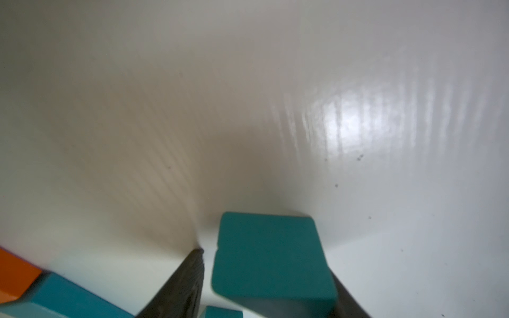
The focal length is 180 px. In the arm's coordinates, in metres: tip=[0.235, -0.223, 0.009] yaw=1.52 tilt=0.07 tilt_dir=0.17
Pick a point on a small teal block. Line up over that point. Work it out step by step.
Small teal block: pixel (53, 298)
Where the gripper would land: (254, 256)
Gap right in the picture: about -0.115 m
Gap up in the picture: about -0.024 m
Picture right, in the arm's axes = (cos(yaw), sin(yaw)) = (cos(1.52), sin(1.52)) = (0.051, 0.999)
Picture up, in the arm's axes = (-sin(yaw), cos(yaw)) = (-0.999, 0.051)
Move = gap right * picture right + gap up * picture up = -0.115 * (0.051, 0.999) + (-0.024) * (-0.999, 0.051) = (0.018, -0.116) m
Goal = tip + move = (0.235, -0.223) + (0.018, -0.116) = (0.253, -0.339) m
Length of the move = sqrt(0.018^2 + (-0.116)^2) = 0.117 m
Lined up before moving (within 0.02 m)? 0.117 >= 0.02, so no
